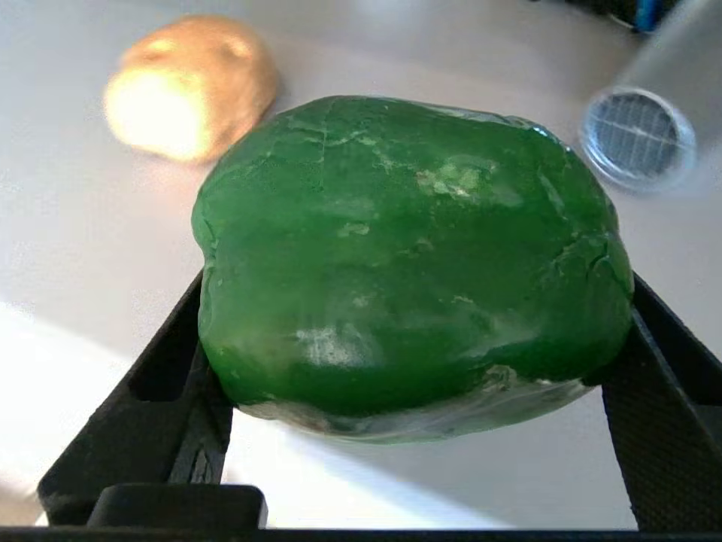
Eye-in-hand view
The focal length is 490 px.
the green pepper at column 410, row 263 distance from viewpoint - 74 mm.
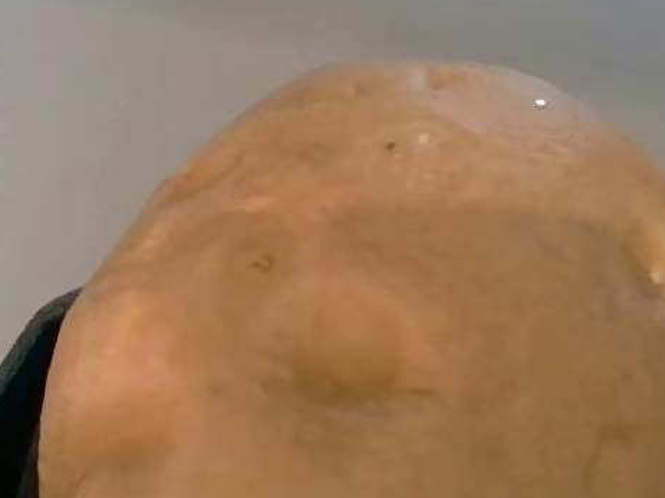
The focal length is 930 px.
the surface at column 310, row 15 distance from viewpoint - 184 mm.
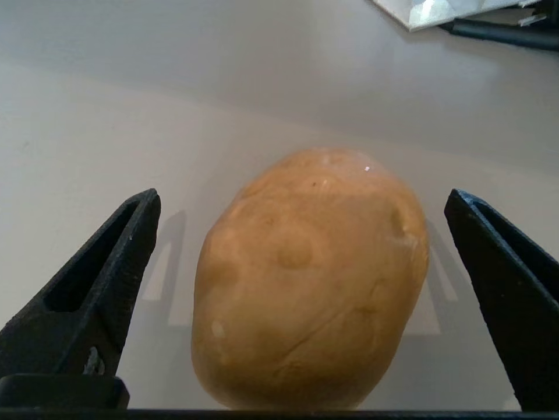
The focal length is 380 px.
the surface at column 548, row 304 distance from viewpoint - 81 mm.
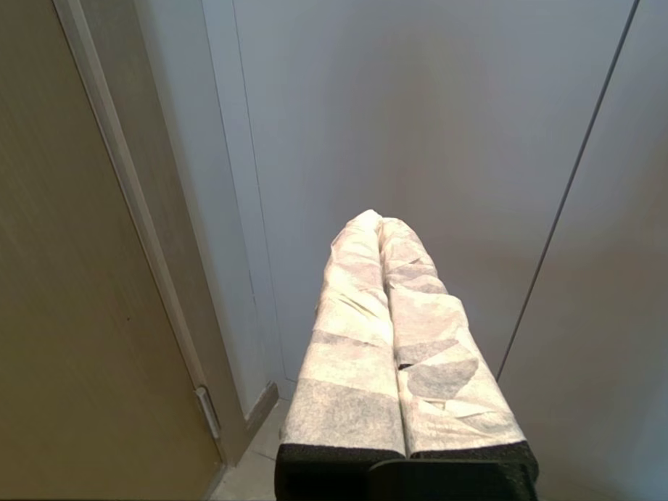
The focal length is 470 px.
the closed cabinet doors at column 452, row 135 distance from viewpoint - 612 mm.
